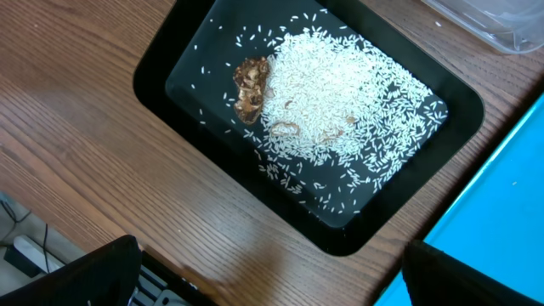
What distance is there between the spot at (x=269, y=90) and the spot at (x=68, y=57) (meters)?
~0.242 m

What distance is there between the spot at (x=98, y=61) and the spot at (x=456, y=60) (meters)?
~0.370 m

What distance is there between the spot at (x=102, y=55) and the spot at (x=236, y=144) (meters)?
~0.184 m

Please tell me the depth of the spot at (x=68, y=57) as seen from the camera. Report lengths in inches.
~12.5 in

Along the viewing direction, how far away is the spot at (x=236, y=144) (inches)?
~11.6 in

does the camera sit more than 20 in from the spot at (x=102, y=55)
no

